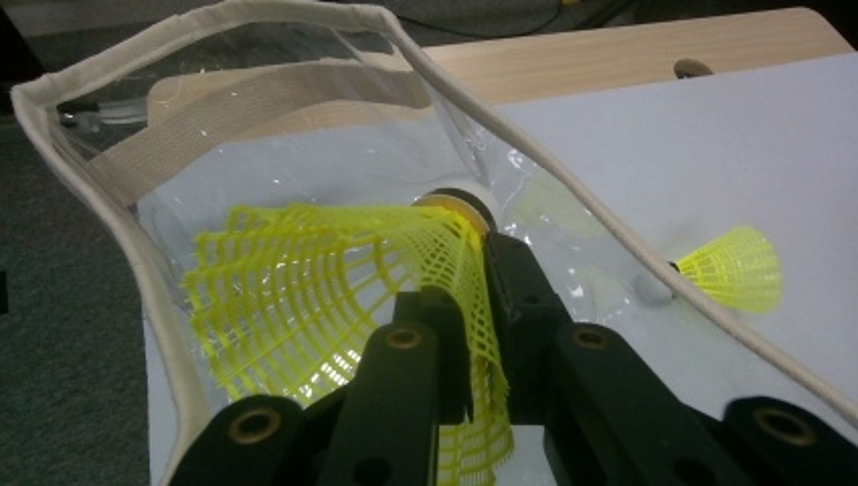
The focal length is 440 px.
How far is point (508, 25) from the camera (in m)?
1.472
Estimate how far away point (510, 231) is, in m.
0.344
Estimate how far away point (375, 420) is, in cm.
5.6
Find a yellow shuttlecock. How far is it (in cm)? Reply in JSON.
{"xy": [731, 268], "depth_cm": 30.4}
